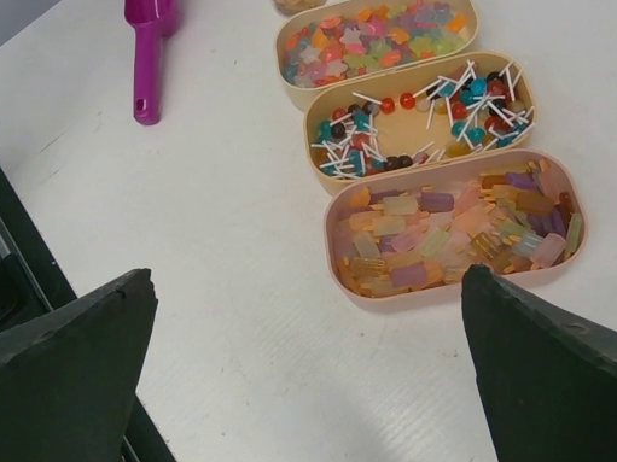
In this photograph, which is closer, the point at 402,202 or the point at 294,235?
the point at 402,202

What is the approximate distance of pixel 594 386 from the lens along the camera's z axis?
0.081m

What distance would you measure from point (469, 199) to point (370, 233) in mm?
85

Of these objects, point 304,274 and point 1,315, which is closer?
point 304,274

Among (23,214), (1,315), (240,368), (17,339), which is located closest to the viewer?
(17,339)

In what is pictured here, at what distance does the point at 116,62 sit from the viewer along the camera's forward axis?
0.610 meters

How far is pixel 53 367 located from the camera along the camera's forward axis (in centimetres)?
9.1

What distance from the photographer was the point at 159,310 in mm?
466

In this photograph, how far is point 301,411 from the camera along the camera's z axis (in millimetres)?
401

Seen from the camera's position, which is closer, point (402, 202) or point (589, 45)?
point (402, 202)

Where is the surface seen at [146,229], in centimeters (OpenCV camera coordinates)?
(-15.6, -0.1, 50.4)

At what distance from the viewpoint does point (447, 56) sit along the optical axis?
0.447 m

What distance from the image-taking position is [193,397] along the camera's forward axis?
42.6 centimetres

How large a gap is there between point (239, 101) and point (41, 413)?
19.02 inches

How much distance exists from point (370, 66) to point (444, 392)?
0.293 metres

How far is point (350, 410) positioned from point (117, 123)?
39.1 centimetres

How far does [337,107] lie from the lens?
48.0 cm

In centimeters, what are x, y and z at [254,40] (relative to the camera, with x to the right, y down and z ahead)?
(-6.0, -21.1, 57.1)

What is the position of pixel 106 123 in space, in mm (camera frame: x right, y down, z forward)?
(-223, -119, 573)

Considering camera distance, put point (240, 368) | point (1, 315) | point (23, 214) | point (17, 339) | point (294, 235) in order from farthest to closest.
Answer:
point (23, 214) > point (1, 315) > point (294, 235) > point (240, 368) > point (17, 339)

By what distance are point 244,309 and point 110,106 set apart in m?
0.300

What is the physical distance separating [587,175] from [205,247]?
33.3 centimetres

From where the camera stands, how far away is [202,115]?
0.545 m
